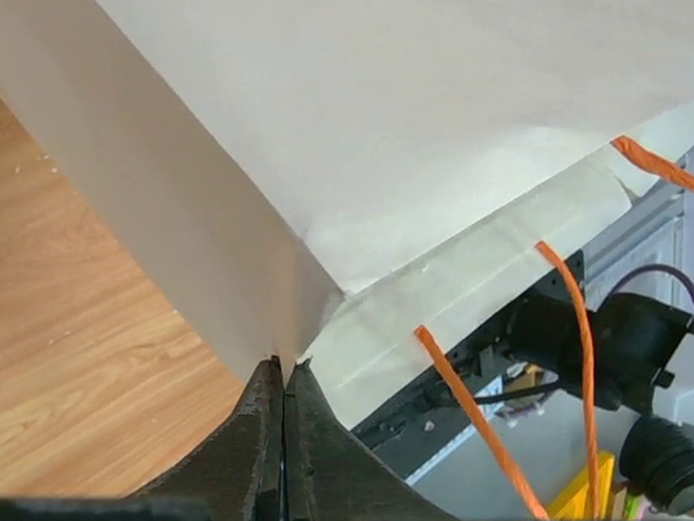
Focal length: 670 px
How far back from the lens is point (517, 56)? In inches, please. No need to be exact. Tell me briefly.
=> Maybe 5in.
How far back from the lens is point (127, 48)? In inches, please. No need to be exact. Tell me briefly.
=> Maybe 4in.
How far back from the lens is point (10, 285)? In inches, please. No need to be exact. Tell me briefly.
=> Maybe 13in.
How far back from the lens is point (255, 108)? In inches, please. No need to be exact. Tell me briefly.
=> Maybe 4in.
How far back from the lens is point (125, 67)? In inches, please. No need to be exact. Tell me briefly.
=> Maybe 5in.
